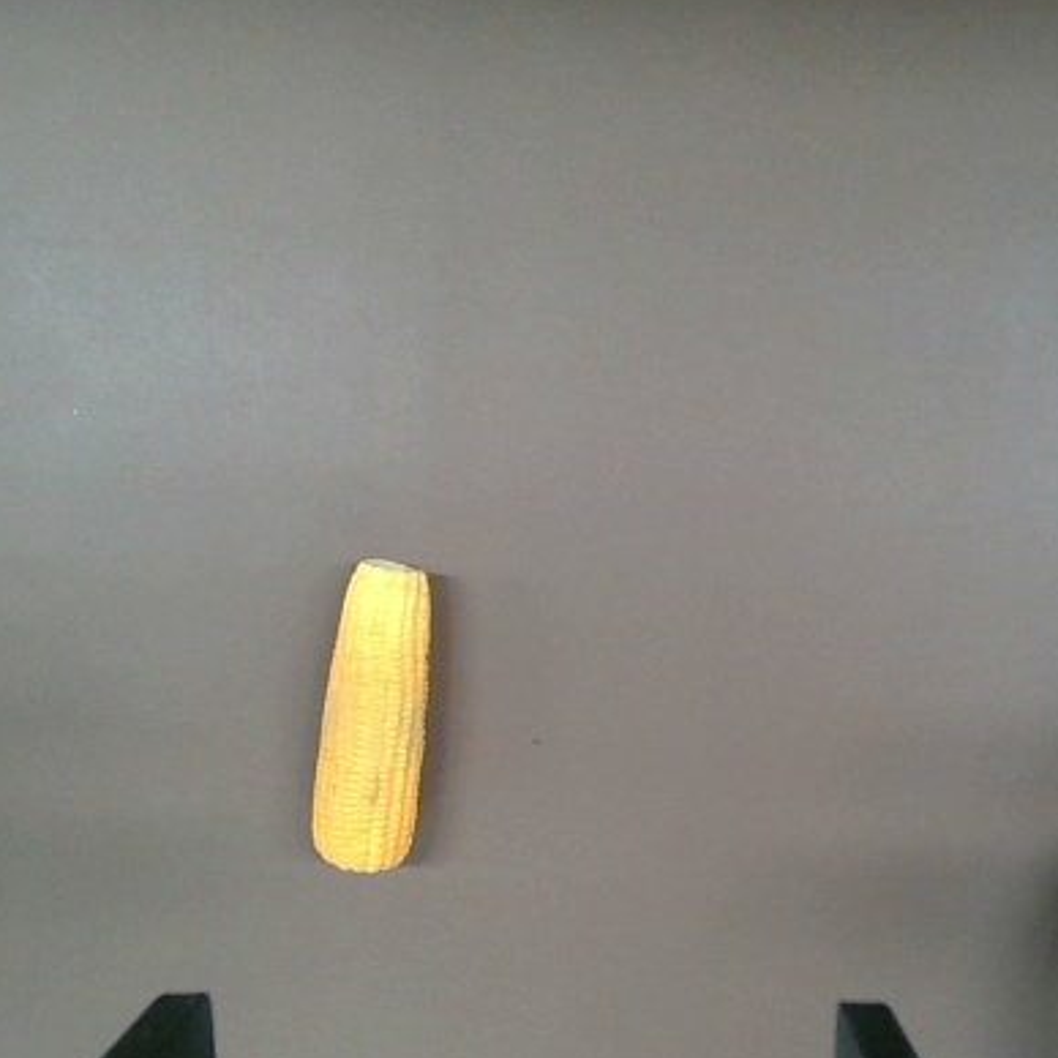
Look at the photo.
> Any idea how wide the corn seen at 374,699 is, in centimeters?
4.9
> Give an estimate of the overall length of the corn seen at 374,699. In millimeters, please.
153
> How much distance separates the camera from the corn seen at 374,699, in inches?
19.9
